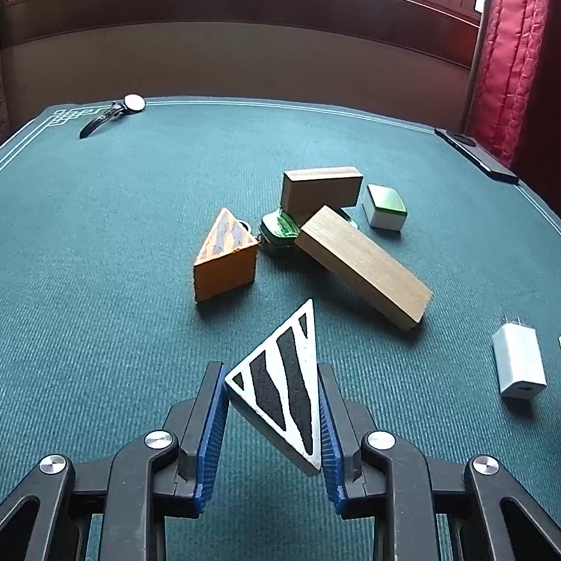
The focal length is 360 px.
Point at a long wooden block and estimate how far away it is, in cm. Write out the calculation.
Position in the image: (341, 249)
Edge pixels: (308, 221), (422, 314)
Apparent size = sqrt((422 - 308)**2 + (314 - 221)**2) = 147 px
Real size ~ 9.0 cm
Distance from the camera = focal length * real size / apparent size = 360 * 9.0 / 147 = 22.0 cm
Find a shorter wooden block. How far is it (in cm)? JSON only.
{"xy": [225, 261], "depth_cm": 19.5}
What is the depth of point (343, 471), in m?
0.071
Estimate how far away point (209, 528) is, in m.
0.117
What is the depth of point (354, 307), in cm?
21.5
